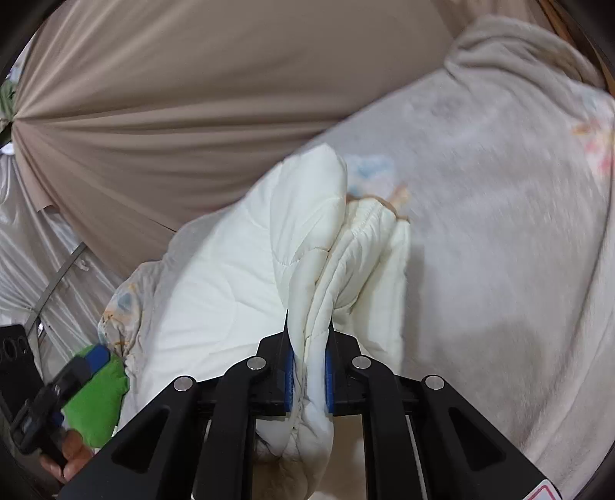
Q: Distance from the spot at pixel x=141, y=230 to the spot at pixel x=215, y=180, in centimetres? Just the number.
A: 36.6
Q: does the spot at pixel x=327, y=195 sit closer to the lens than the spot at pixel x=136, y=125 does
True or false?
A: true
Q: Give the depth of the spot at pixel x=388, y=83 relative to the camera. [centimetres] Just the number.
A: 36.9
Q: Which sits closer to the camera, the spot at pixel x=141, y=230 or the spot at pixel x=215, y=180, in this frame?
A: spot at pixel x=215, y=180
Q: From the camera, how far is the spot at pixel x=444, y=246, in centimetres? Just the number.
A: 18.6
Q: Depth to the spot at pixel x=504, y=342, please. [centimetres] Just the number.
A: 10.8
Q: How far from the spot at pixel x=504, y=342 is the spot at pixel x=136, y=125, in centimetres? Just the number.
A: 72.3
